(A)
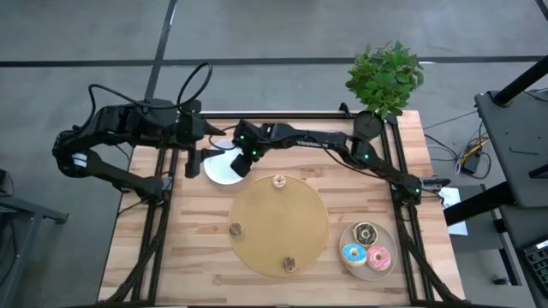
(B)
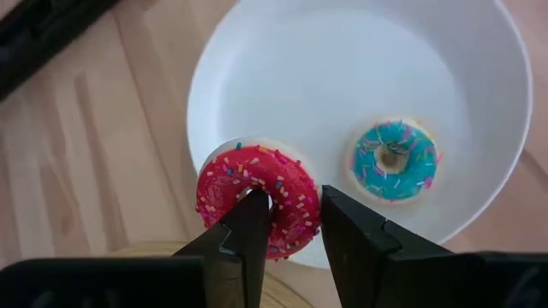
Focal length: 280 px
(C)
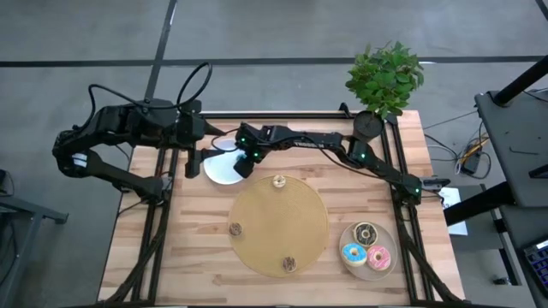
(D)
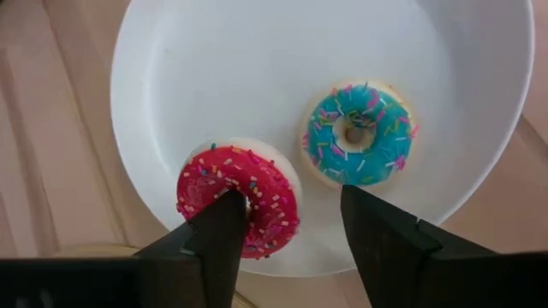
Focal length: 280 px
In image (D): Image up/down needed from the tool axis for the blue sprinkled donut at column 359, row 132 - up
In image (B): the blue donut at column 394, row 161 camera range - 6.0 inches
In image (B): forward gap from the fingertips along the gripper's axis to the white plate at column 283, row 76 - 4.3 inches
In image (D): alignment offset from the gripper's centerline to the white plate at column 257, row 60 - 0.7 inches left; 1.9 inches up
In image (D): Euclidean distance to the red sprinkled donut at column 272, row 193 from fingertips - 0.8 inches
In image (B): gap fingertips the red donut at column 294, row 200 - 0.6 inches
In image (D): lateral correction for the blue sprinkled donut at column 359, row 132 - 1.0 inches right
